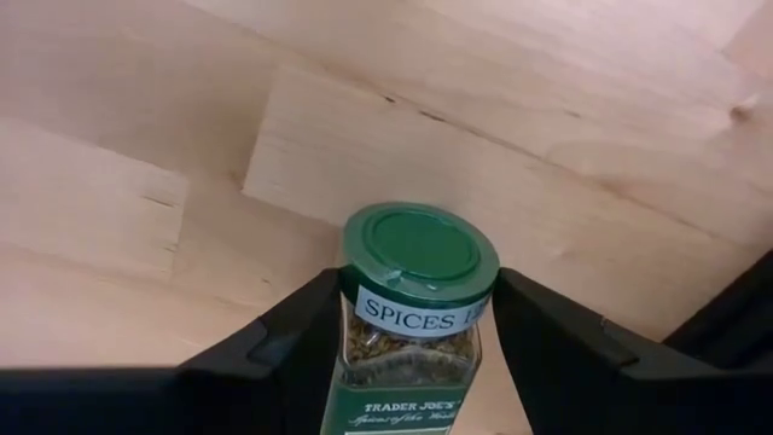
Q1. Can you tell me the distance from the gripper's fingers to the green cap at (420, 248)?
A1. 0.011 meters

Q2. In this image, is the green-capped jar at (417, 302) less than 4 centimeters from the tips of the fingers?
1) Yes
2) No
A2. 1)

